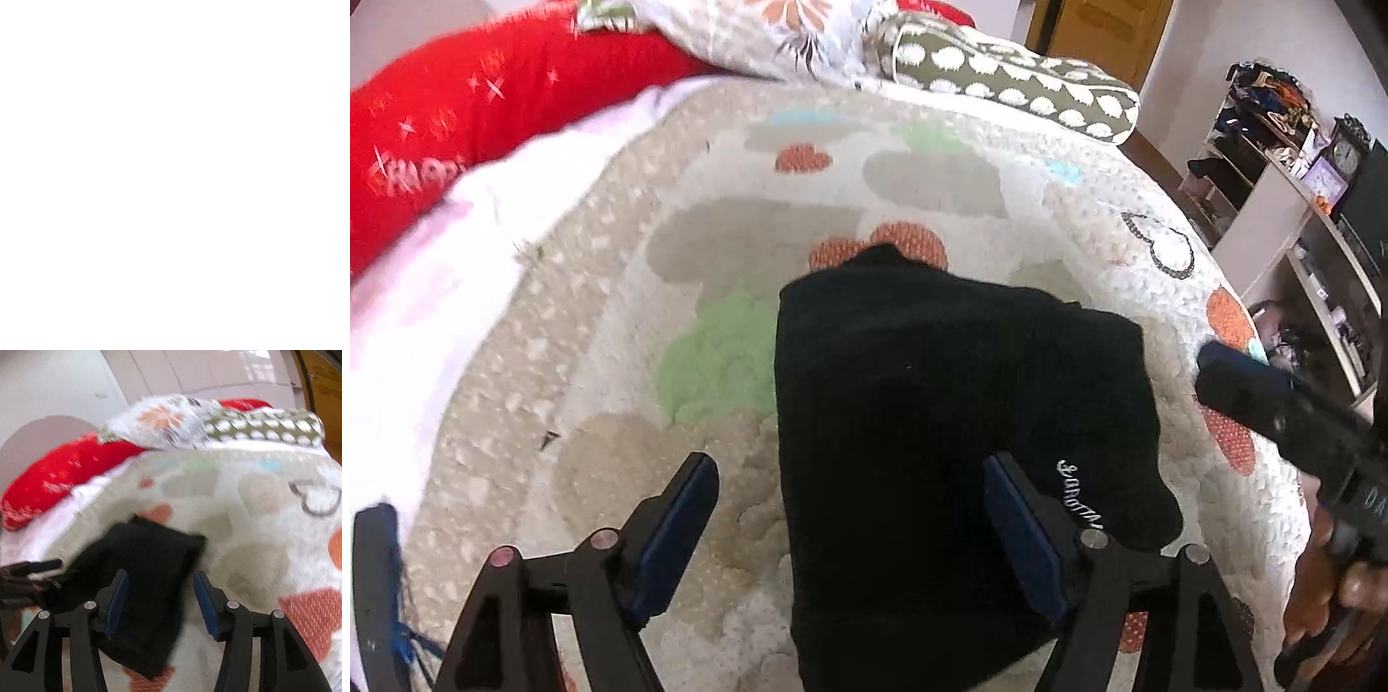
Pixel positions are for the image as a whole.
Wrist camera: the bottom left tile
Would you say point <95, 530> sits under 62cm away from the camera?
yep
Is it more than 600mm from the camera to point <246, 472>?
nope
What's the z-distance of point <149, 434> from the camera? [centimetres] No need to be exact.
I'd say 53cm.
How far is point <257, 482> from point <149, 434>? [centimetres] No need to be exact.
42cm or so.
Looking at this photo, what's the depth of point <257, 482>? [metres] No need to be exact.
0.27m from the camera.
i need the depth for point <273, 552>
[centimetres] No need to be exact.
Close to 17cm.
